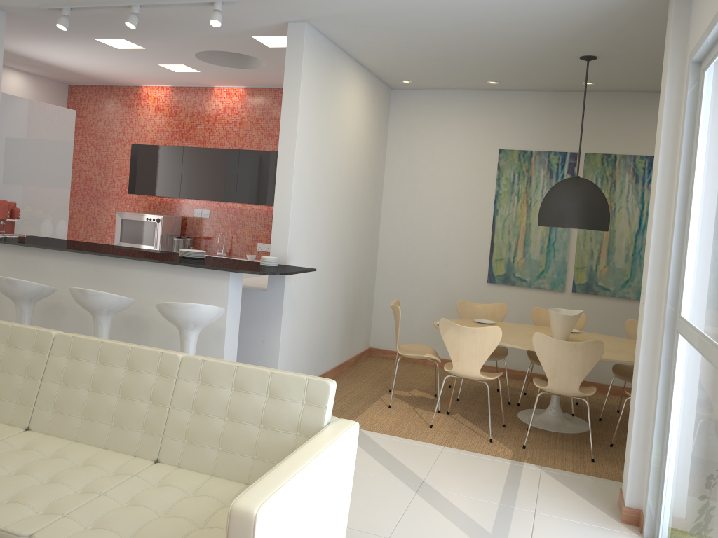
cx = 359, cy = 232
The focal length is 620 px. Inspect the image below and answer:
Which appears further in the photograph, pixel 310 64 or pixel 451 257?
pixel 451 257

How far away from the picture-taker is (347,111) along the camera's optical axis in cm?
605

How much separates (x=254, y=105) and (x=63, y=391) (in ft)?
17.7

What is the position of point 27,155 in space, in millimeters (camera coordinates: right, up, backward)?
(-3214, 750, -6022)

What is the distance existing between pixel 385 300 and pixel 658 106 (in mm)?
3613

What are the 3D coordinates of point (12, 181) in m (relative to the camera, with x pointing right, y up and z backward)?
(-3.29, 0.48, -5.89)

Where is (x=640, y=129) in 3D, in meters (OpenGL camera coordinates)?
(2.93, 1.07, -6.47)

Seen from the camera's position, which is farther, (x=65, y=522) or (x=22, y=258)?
(x=22, y=258)

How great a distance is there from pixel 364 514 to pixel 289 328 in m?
2.00

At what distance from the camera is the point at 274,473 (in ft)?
7.12

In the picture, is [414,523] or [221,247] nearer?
[414,523]

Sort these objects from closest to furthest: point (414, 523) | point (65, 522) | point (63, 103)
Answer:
1. point (65, 522)
2. point (414, 523)
3. point (63, 103)

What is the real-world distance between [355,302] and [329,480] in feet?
14.0

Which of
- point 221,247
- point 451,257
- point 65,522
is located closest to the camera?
point 65,522

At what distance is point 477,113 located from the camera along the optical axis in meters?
7.02

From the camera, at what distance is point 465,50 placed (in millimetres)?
5494

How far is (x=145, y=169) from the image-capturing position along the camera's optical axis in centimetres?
807

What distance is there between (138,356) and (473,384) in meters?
4.23

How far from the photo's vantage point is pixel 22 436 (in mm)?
3054

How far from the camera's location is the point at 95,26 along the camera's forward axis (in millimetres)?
5695

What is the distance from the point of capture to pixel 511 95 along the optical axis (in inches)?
272

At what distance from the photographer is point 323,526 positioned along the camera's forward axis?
249 centimetres

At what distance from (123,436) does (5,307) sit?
294 cm
